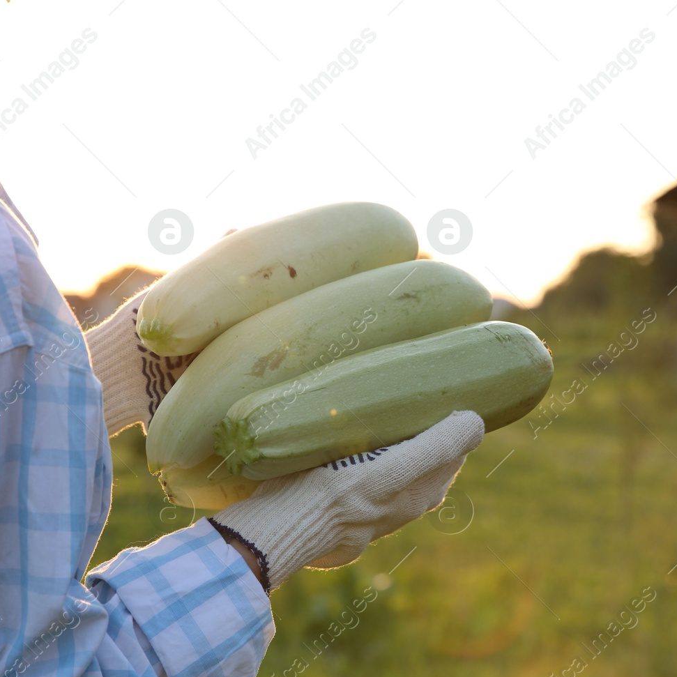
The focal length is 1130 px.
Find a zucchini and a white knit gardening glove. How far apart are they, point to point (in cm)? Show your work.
Zucchini: at (307, 344), depth: about 75.2 cm
White knit gardening glove: at (348, 500), depth: about 69.8 cm
Gap across the image: about 10.1 cm
Depth gap = 75.2 - 69.8 = 5.4 cm
Distance = sqrt(gap across the image^2 + depth gap^2) = sqrt(10.1^2 + 5.4^2) = 11.5 cm
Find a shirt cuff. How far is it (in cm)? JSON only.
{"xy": [196, 615], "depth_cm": 61.1}
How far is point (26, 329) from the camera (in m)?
0.557
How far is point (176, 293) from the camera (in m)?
0.773
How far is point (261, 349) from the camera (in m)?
0.756
